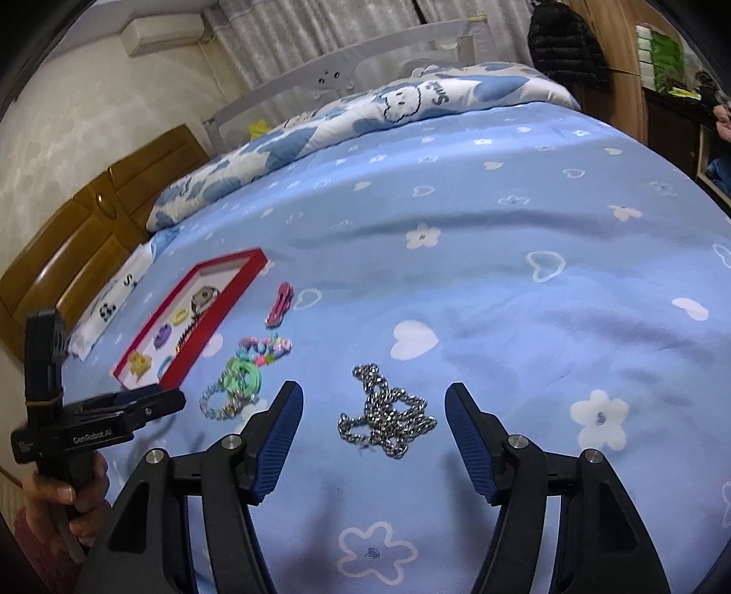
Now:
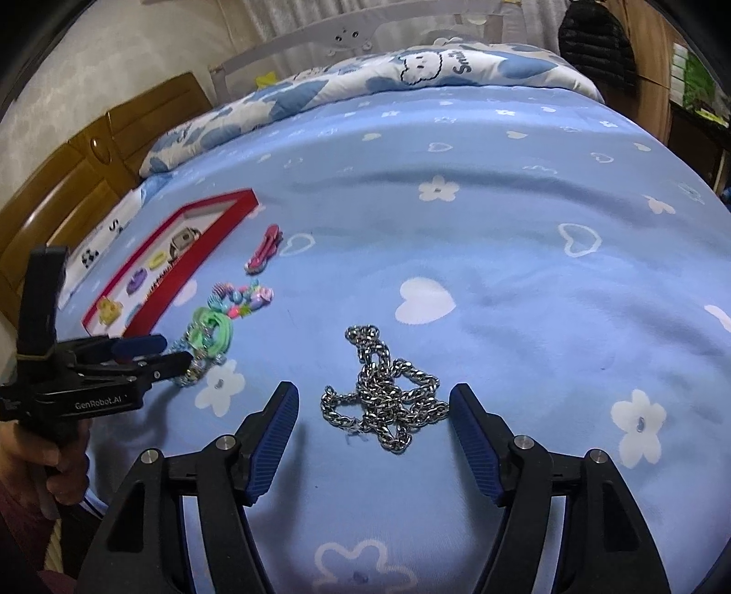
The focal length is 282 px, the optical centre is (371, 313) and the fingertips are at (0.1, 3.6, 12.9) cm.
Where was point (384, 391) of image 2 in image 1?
[385, 413]
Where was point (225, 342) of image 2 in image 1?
[257, 385]
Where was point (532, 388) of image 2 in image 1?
[500, 400]
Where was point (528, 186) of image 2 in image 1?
[501, 220]
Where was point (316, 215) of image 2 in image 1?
[320, 270]
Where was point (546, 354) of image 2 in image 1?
[512, 372]
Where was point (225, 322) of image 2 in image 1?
[254, 369]
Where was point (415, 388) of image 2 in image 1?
[408, 408]
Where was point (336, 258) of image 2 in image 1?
[339, 309]
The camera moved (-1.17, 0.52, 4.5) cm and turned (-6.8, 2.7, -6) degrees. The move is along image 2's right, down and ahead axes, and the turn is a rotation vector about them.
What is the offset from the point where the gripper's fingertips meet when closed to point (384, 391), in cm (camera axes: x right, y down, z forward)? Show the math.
Same point in image 1: (385, 413)
Lens distortion: small
Without the rotation = (385, 413) rotated by (6.8, -2.7, 6) degrees = (363, 377)
Disparity in x = 363 - 384 = -21 px
Pixels from centre = 363 - 371 = -8 px
Depth = (focal length × move right - pixels from centre × move ahead) / disparity = (282 × (-1.17) - (-8) × 4.5) / (-21) = (-329.94 - (-36)) / (-21) = -293.94 / (-21) = 14.0 cm
Right of the camera = (x - centre x) × depth / focal length = (384 - 371) × 14.0 / 282 = 0.6 cm
Down from the camera = (y - centre y) × depth / focal length = (391 - 313) × 14.0 / 282 = 3.9 cm
Offset = (right, down, depth) - fingertips = (0.6, 3.9, 14.0) - (0.1, 3.6, 12.9) = (0.5, 0.3, 1.1) cm
Would the fingertips close on that exact spot? maybe
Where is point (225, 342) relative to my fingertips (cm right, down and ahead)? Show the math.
Same point in image 1: (257, 385)
Lens distortion: too large to triangulate
Depth ≈ 18.4 cm
Right of the camera ≈ -10.5 cm
Down from the camera ≈ 2.1 cm
Offset = (right, down, depth) - fingertips = (-10.5, 2.1, 18.4) - (0.1, 3.6, 12.9) = (-10.6, -1.5, 5.5) cm
Would the fingertips close on that exact spot? no
